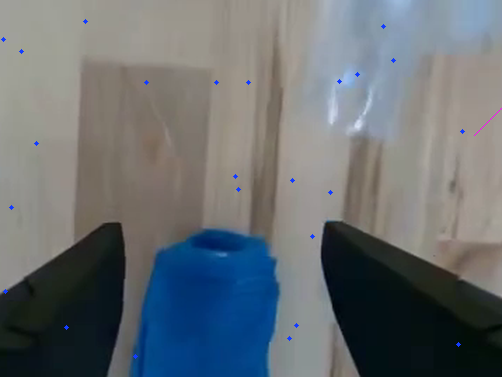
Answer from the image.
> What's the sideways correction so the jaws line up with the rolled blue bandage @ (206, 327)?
0.5 cm to the left.
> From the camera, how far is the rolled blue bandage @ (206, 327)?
~13.4 cm.
